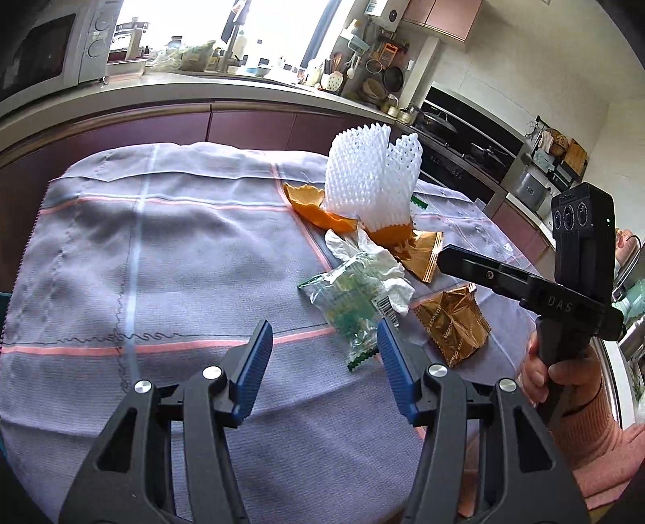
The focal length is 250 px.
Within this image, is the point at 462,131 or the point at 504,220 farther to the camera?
the point at 462,131

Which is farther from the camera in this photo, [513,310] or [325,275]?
[513,310]

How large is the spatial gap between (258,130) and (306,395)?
73.6cm

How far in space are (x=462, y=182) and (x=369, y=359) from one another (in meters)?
1.694

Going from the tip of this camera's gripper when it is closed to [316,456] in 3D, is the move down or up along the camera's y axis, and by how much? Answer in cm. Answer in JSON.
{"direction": "down", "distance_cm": 7.3}

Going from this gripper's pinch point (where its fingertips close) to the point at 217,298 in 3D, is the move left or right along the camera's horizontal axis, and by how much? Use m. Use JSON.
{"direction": "left", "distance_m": 0.074}

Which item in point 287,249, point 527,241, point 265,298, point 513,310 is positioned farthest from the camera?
point 527,241

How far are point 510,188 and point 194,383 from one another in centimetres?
200.3

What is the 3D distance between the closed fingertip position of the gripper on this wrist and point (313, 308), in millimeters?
53

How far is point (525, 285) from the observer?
4.34 inches

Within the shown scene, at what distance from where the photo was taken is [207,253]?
18.4 cm

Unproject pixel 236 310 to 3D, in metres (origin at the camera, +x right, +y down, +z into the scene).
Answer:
(-0.060, 0.034, 0.158)

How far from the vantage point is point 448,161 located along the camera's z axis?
4.753 feet

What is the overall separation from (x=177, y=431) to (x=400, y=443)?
133 millimetres

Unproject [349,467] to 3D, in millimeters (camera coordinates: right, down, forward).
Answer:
(14, 118, 104)

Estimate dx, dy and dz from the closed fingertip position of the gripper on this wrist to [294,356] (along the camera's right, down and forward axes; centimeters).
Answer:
(-1.9, 2.6, 1.8)

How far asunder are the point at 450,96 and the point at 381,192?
206.9cm

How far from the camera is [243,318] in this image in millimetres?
156

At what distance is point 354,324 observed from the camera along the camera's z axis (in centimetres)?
16.9

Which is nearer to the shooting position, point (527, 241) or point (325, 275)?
point (325, 275)

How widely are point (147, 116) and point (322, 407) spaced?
1.904 ft

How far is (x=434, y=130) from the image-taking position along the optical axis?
147.9cm

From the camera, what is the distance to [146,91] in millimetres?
308

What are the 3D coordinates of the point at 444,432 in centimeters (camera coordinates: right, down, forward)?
(3.2, 4.6, 4.9)

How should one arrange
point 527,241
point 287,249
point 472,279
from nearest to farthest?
point 472,279, point 287,249, point 527,241

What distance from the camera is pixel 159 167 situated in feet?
0.732

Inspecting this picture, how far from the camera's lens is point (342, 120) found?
1.006m
